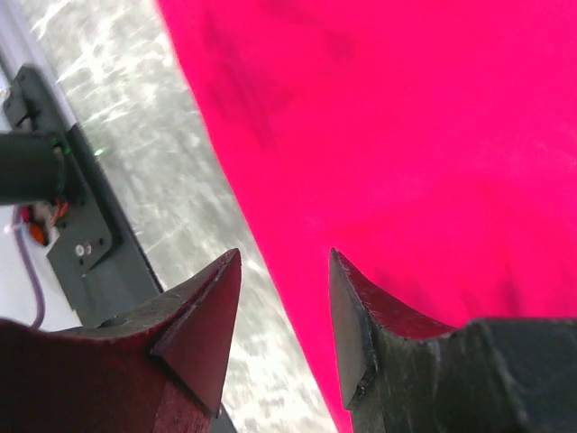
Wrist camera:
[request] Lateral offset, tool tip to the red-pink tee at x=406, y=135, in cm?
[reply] 6.0 right
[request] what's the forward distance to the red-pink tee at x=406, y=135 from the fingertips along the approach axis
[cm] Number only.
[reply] 6.3
